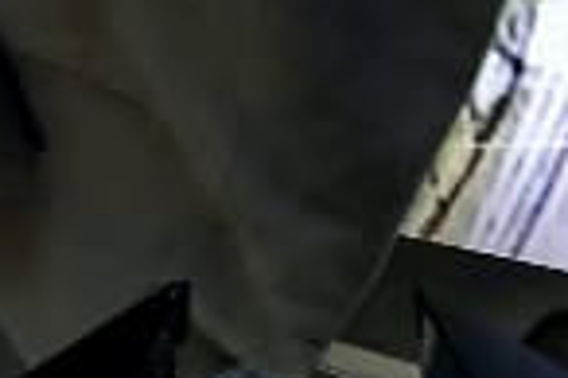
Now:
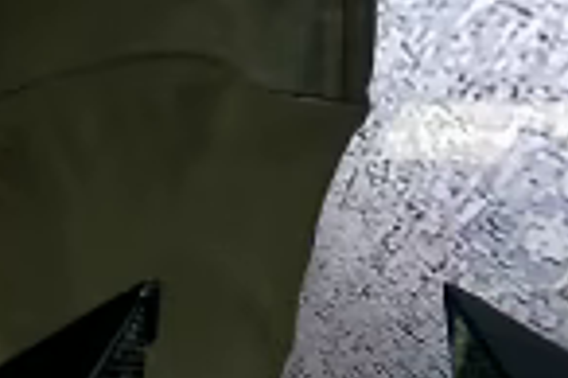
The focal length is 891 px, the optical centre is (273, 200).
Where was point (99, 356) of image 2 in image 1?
on the gripper
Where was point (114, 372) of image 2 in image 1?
on the gripper
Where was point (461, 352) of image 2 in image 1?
on the gripper
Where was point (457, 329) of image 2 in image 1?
on the gripper
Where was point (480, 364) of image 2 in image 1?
on the gripper
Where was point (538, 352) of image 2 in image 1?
on the gripper
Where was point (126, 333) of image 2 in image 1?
on the gripper
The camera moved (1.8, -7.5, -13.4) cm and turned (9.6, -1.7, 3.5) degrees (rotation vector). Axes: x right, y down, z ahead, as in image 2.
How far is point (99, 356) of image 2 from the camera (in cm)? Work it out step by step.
Match in image 1: it moves with the camera, so can't triangulate
Depth ~ 13.3 cm
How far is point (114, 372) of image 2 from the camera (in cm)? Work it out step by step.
Match in image 1: it moves with the camera, so can't triangulate
Depth ~ 14.1 cm
